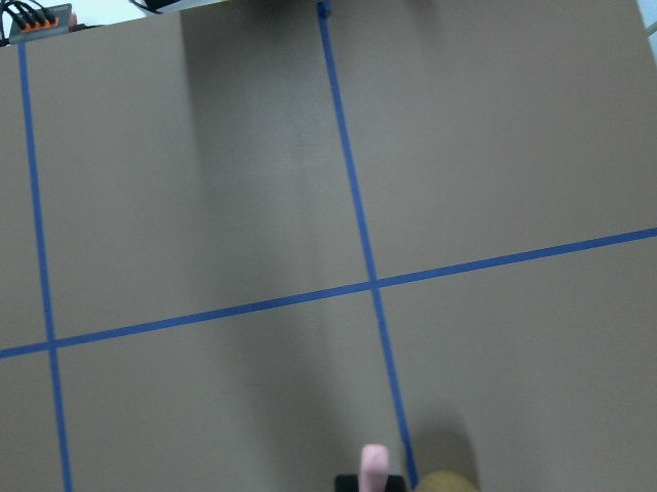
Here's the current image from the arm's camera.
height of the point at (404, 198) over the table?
Its height is 0.0 cm.

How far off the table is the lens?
The camera is at 57.5 cm.

